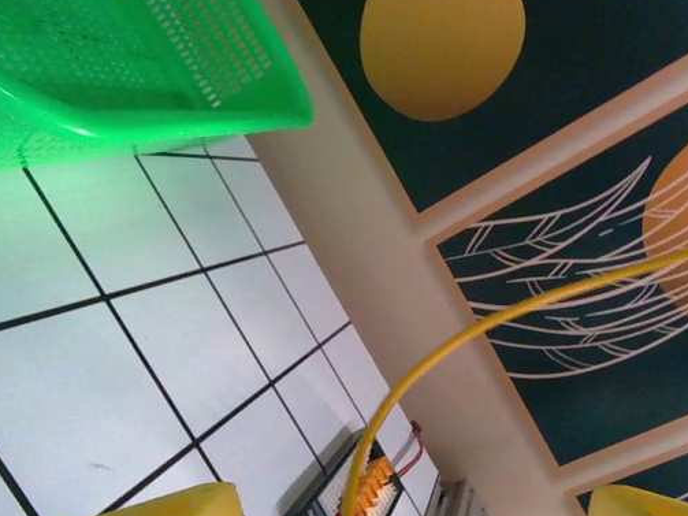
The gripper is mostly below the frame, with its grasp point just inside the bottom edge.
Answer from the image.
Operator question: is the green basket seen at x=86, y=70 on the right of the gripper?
No.
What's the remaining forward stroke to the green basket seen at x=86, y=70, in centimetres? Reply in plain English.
Around 35.2 centimetres forward.
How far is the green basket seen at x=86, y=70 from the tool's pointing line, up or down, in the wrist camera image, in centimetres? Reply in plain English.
About 5.8 centimetres up.
